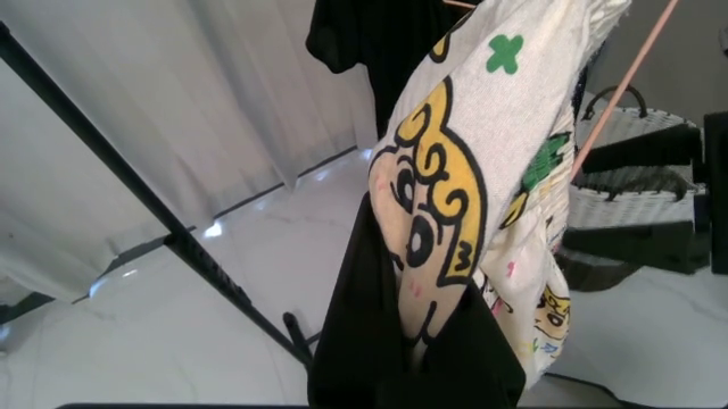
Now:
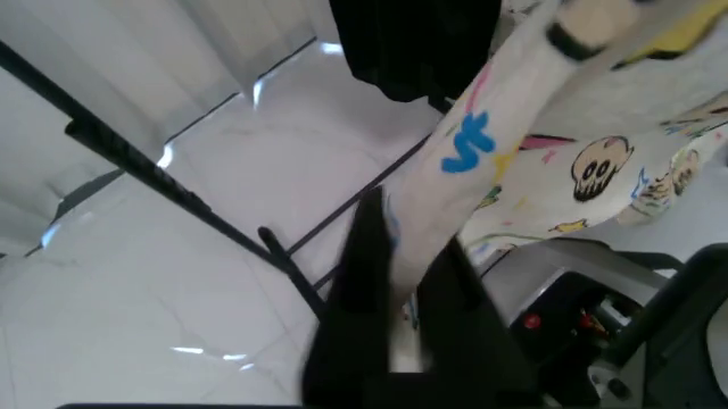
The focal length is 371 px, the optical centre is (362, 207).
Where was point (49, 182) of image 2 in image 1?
[110, 239]
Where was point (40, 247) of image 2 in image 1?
[87, 296]
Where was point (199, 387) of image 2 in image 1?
out of view
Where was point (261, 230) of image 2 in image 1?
[285, 315]
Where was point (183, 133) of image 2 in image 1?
[233, 211]
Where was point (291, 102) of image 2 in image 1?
[331, 198]
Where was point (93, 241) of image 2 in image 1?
[133, 299]
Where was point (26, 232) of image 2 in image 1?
[79, 282]
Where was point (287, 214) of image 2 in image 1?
[311, 302]
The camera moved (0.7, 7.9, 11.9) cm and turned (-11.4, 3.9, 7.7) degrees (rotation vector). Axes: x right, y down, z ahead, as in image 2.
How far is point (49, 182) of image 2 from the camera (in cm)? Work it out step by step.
Same point in image 1: (110, 239)
Lens distortion: too large to triangulate
Depth ~ 130.3 cm
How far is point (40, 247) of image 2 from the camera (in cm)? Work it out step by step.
Same point in image 1: (87, 296)
Lens distortion: too large to triangulate
Depth ~ 133.6 cm
